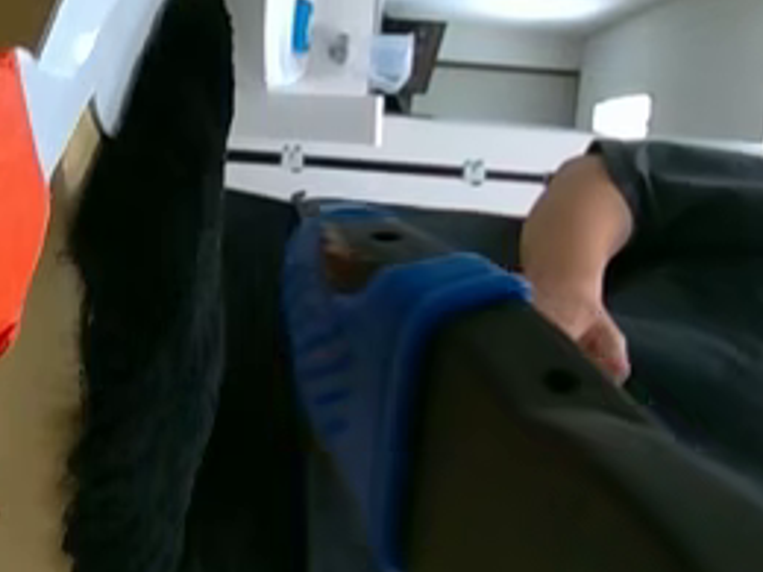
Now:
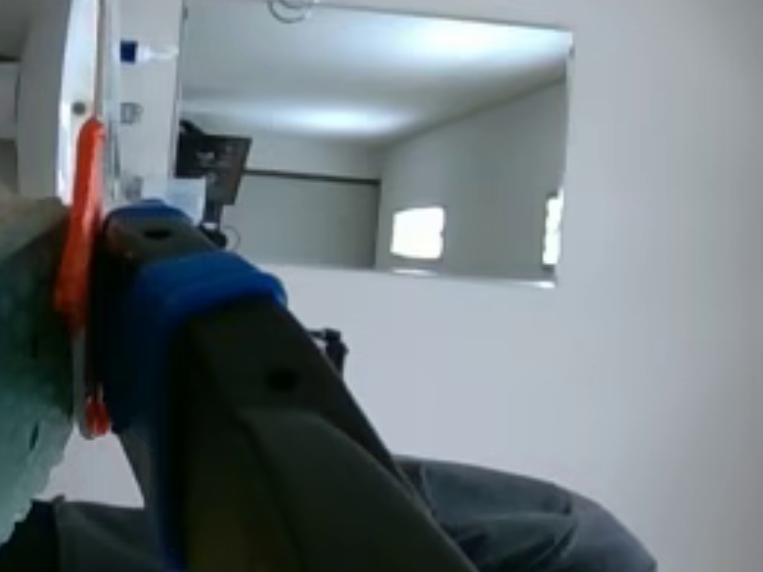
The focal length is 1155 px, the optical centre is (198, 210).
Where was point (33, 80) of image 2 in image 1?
out of view
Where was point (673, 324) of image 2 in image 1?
out of view
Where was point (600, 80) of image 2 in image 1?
out of view
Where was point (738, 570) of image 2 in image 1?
out of view
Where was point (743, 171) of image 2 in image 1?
out of view
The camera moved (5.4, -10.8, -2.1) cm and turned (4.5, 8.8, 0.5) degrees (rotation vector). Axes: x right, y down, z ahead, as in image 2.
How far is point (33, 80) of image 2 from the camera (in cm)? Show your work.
Same point in image 1: out of view, so can't triangulate
Estimated depth ≈ 237.9 cm
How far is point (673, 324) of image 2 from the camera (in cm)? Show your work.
Same point in image 1: out of view, so can't triangulate
Estimated depth ≈ 267.0 cm
